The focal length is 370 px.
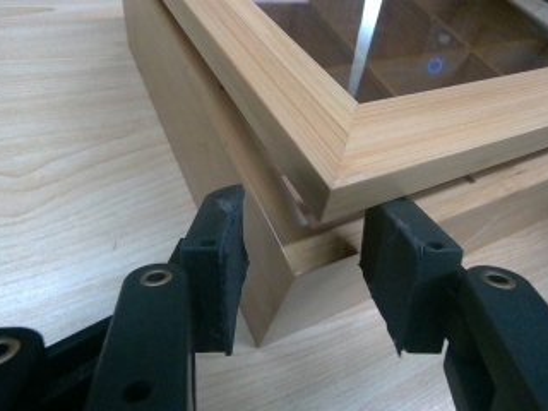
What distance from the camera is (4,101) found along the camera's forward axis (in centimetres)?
21.6

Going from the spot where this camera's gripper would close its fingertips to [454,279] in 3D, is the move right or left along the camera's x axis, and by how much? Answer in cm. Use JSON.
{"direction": "right", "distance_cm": 2.7}

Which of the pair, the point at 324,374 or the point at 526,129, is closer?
the point at 526,129

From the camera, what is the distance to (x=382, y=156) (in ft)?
0.27

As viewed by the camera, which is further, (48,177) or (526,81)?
(48,177)

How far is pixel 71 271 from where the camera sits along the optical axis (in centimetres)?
16.5

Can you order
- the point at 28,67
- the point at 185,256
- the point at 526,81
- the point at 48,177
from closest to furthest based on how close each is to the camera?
the point at 185,256 → the point at 526,81 → the point at 48,177 → the point at 28,67

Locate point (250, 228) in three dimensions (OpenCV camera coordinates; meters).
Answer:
(-0.007, 0.007, 0.111)

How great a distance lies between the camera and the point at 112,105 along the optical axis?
0.23 metres

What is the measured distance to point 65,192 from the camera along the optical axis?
0.617 ft

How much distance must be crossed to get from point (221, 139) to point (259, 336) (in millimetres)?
83

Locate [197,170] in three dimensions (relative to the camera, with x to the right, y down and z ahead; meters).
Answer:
(-0.035, -0.016, 0.172)

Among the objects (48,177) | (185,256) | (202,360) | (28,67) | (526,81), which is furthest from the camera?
(28,67)

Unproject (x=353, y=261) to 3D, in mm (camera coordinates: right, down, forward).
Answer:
(21, 15, 100)

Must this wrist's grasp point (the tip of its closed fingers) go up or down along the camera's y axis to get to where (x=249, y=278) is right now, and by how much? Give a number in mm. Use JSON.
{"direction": "down", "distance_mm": 19}

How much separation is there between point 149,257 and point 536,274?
0.689 ft

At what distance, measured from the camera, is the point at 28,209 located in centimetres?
17.9

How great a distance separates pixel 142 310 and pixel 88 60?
244 millimetres

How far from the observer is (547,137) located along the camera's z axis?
11.1 centimetres

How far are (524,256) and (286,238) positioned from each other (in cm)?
17.9

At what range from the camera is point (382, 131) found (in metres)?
0.09

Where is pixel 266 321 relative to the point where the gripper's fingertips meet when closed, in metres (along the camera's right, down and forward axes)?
(-0.011, 0.035, 0.023)

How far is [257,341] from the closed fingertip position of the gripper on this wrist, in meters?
0.07

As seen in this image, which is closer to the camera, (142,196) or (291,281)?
(291,281)

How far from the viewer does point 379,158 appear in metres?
0.08

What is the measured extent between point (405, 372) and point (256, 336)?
0.07 meters

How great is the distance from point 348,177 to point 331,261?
2.5 centimetres
